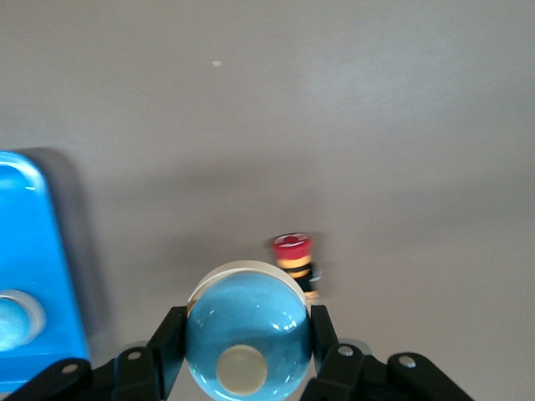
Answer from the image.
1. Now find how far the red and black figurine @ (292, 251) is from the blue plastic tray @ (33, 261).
Around 28.7 cm
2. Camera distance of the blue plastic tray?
Around 35.3 cm
